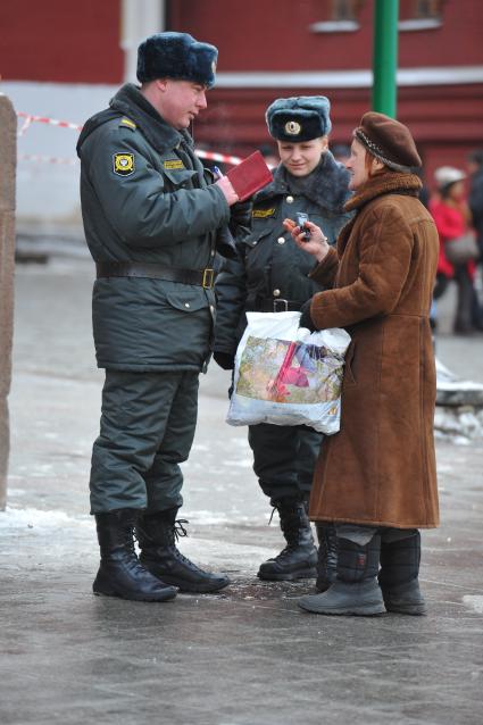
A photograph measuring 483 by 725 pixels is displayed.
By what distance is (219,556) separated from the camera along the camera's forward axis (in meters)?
12.0

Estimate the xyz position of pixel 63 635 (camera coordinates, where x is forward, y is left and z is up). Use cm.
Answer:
(931, 54, -82)

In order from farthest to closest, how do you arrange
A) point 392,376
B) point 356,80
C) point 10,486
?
1. point 356,80
2. point 10,486
3. point 392,376

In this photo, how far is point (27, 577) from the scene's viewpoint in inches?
428

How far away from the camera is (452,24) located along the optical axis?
4626cm

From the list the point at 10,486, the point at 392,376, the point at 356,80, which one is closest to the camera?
the point at 392,376

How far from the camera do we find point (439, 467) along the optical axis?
16748 mm

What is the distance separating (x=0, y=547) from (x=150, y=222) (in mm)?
2223

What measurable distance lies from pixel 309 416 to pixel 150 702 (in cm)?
234

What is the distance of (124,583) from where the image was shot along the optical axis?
10334mm

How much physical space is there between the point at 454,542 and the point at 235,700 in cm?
490

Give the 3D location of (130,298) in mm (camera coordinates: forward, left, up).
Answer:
(10313, 370, 214)

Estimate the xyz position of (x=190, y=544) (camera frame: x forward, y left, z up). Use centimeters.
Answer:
(1240, 20, -73)

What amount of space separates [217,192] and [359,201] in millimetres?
481

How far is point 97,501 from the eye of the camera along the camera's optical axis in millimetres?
10368

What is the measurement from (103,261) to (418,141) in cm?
3595

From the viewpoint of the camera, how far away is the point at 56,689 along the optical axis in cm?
820

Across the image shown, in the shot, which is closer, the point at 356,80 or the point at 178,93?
the point at 178,93

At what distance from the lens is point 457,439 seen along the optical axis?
729 inches

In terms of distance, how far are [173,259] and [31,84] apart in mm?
40192

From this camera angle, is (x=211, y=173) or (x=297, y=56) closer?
(x=211, y=173)

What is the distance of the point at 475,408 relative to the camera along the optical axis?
61.7ft

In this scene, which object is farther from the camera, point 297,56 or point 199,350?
point 297,56
